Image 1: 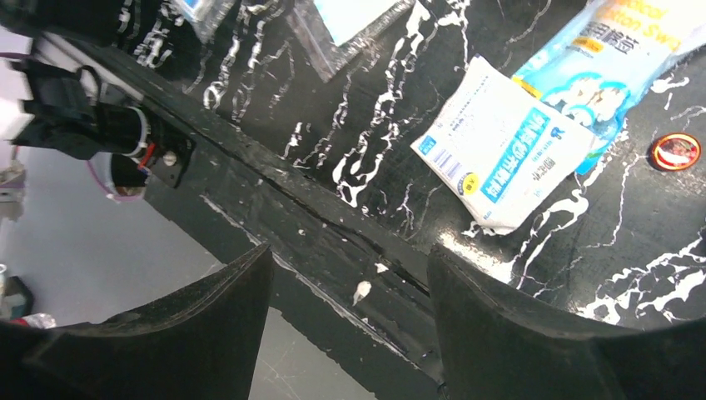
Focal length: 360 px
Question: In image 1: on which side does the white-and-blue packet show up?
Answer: Right

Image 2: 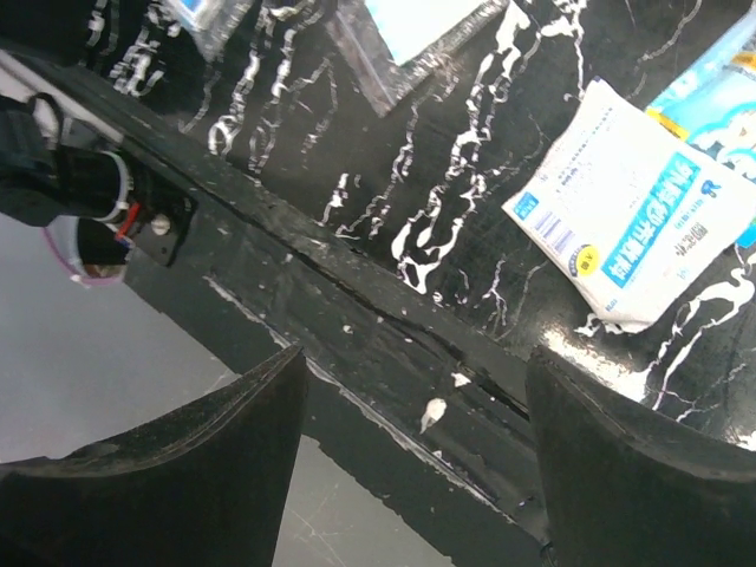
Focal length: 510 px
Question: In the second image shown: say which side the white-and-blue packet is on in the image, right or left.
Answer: Right

